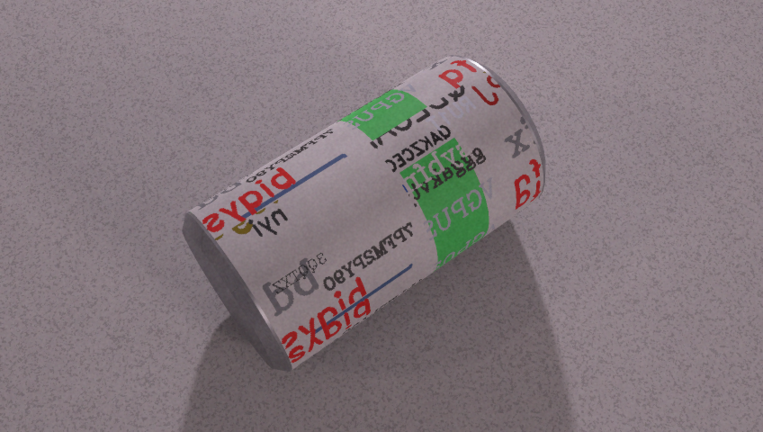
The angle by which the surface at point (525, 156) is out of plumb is 37 deg.
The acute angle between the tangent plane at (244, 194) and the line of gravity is 63 deg.
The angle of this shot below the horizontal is 61 deg.
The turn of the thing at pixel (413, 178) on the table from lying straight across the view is 36 deg.
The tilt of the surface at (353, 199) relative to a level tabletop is 17 deg.
